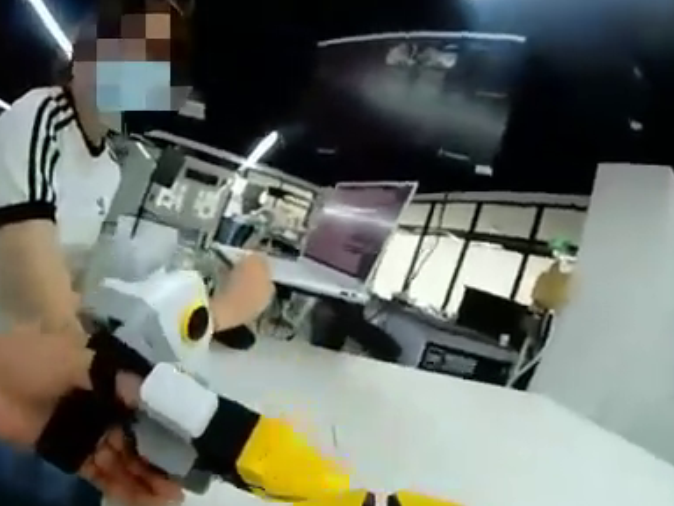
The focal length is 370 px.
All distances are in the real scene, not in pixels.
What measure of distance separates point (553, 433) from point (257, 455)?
76.8 centimetres

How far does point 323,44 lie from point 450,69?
0.43 metres

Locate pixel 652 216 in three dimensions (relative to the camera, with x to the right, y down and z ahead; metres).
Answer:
(2.319, -0.404, 2.048)

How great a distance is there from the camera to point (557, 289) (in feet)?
7.89

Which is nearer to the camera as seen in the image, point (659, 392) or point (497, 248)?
point (659, 392)

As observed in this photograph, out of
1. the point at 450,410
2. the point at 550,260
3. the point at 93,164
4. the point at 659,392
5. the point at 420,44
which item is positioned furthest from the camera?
the point at 550,260

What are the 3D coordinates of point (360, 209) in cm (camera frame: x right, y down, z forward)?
(5.3, -10.0, 85.3)

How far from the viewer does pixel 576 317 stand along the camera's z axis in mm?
2367

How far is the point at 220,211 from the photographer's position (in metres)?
5.86

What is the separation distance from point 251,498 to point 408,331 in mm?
2309

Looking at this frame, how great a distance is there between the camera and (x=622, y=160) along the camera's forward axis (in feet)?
8.17

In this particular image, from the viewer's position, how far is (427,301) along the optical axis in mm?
4903

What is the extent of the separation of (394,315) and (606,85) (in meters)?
2.35

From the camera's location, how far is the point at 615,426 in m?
1.83

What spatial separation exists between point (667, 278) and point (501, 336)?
141.6cm

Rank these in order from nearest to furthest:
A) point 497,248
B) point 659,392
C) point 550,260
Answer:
point 659,392, point 550,260, point 497,248

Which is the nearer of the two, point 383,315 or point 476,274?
point 383,315

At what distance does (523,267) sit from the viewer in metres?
3.78

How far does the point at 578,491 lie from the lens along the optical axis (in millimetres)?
359

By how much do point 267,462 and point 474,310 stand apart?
4.12m

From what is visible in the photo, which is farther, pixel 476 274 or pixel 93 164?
pixel 476 274

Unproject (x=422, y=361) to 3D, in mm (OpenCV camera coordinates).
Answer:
(552, 695, 2292)

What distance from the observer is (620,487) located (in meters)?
0.39
